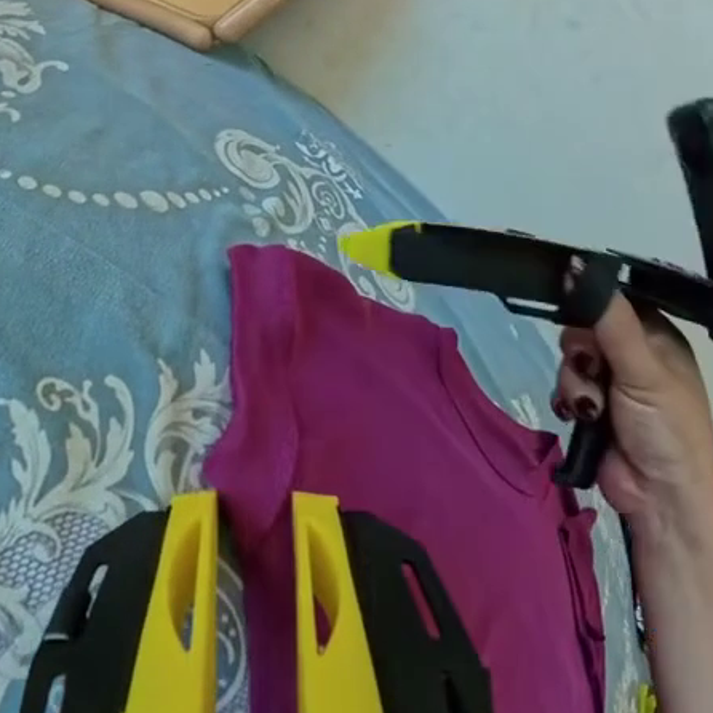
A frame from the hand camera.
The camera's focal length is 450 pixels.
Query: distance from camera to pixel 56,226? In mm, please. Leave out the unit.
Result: 224
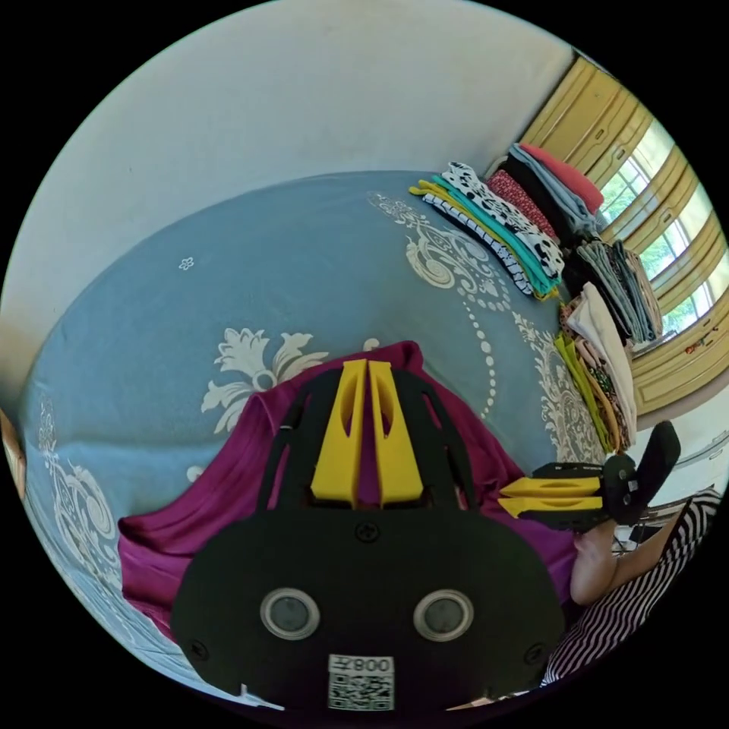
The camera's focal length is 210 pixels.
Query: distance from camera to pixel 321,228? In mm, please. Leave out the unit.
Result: 303
